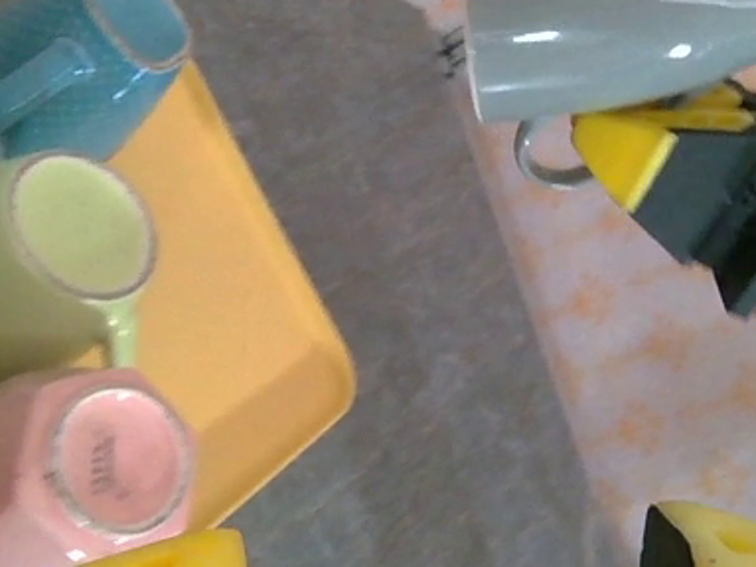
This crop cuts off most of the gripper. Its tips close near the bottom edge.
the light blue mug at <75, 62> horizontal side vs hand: Left.
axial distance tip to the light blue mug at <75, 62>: 242 mm.
